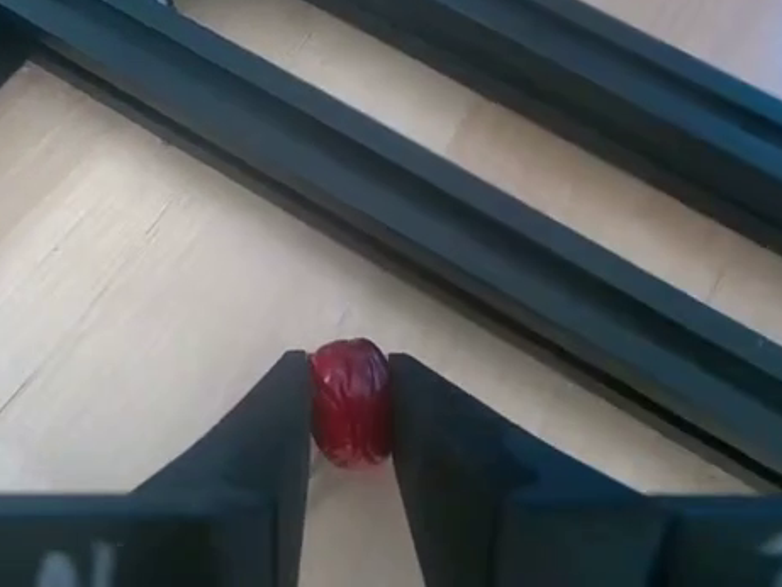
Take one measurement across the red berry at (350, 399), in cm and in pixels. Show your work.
Real span ~ 2.3 cm
Opposite edges: (347, 340), (355, 465)
Span in the image = sqrt((355 - 347)**2 + (465 - 340)**2) = 125 px
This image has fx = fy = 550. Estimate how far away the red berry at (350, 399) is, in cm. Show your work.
Distance from the camera = focal length * real span / span in the image = 550 * 2.3 / 125 = 10.1 cm
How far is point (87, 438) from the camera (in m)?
0.120
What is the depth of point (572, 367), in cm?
12.5
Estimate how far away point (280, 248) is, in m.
0.139
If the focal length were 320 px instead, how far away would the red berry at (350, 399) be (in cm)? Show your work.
Distance from the camera = focal length * real span / span in the image = 320 * 2.3 / 125 = 5.9 cm
